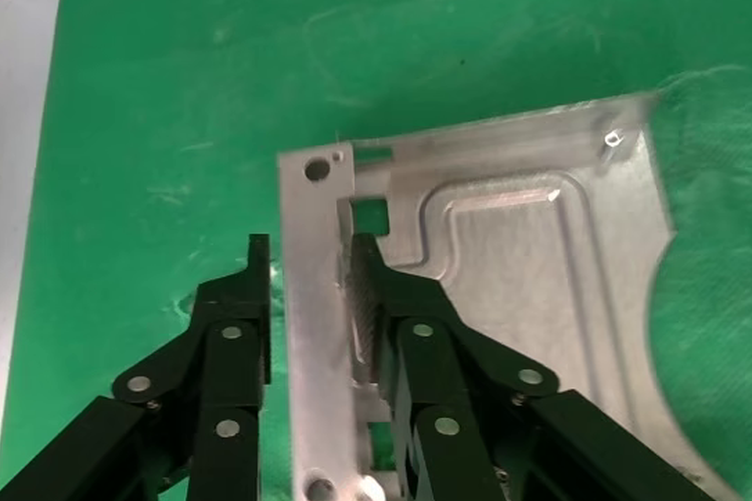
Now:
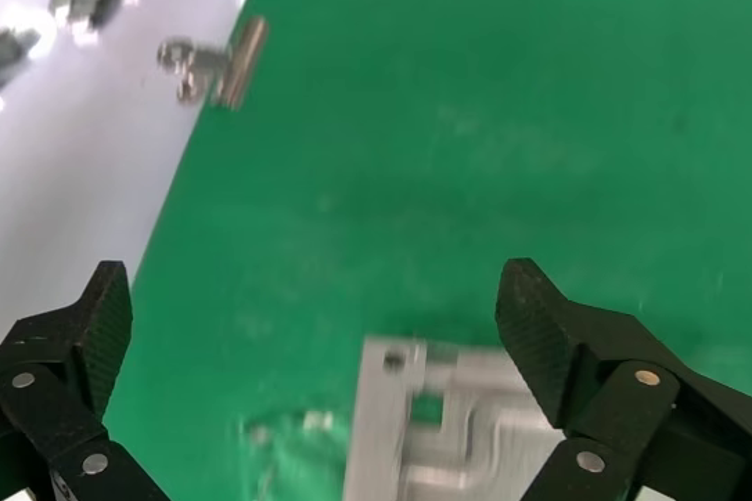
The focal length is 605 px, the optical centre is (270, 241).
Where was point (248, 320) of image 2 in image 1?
[162, 185]
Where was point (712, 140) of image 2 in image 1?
out of view
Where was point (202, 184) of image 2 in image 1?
[83, 52]
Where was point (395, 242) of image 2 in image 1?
[305, 53]
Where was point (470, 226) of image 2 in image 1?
[386, 9]
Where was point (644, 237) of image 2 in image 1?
out of view
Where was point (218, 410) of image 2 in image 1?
[151, 290]
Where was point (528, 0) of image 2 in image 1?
out of view
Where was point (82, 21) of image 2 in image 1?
out of view
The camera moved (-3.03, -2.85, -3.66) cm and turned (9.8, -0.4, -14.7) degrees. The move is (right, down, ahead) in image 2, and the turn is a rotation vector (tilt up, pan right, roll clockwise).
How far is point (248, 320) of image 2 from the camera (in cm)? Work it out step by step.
Same point in image 1: (162, 185)
Lens distortion: small
Without the rotation = (162, 185) rotated by (-9.8, 0.4, 14.7) degrees = (171, 263)
Parallax in x = 171 − 248 = -77 px
Pixels from centre = 171 − 270 = -99 px
Depth = (focal length × move right − pixels from centre × move ahead) ÷ parallax = (605 × (-3.03) − (-99) × (-3.66)) ÷ (-77) = (-1833.15 − 362.34) ÷ (-77) = -2195.49 ÷ (-77) = 28.5 cm
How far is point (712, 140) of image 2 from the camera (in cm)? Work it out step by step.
Same point in image 1: out of view, so can't triangulate
Estimated depth ≈ 27.6 cm
